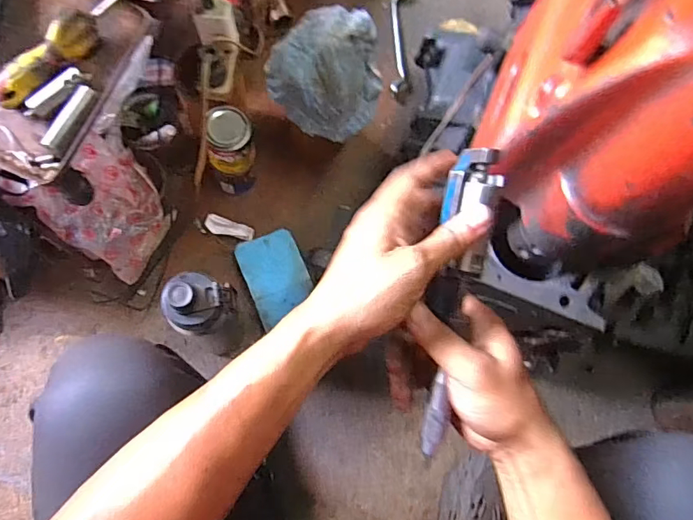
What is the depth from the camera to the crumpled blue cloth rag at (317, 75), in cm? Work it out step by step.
Opposite edges: (333, 5), (333, 143)
Actual size across the view ≈ 19.1 cm
Apparent size = 143 - 5 = 138 px
Focal length ≈ 490 px
Distance from the camera = focal length * actual size / apparent size = 490 * 19.1 / 138 = 67.8 cm
